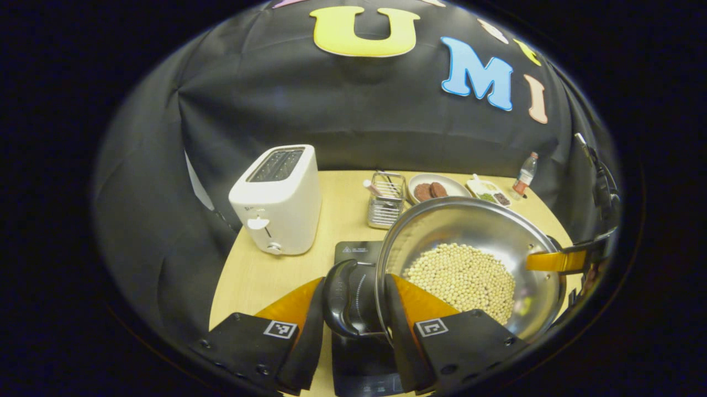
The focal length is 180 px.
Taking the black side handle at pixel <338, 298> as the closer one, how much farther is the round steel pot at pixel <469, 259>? Close to 0.087 meters.
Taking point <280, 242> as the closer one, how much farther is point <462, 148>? Close to 0.239 meters.
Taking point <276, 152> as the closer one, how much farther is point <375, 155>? Close to 0.193 meters.
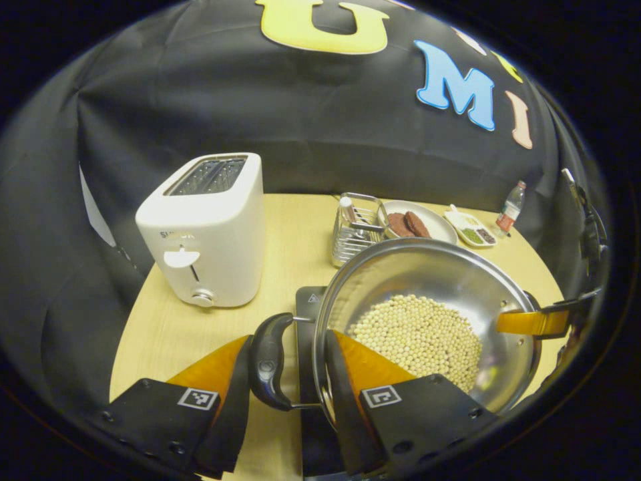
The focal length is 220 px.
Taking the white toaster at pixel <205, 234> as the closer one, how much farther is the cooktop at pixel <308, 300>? Close to 0.077 meters.
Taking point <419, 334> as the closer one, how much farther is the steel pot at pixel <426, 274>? Close to 0.044 meters.
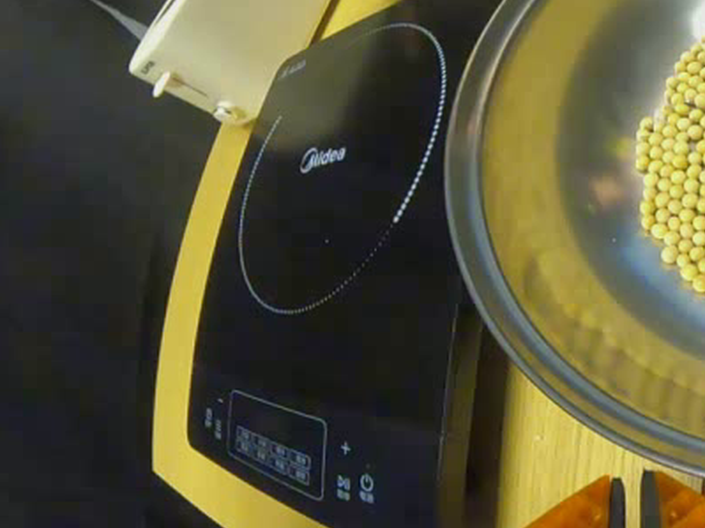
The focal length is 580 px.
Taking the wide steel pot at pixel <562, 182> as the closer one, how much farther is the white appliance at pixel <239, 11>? Close to 0.317 meters.
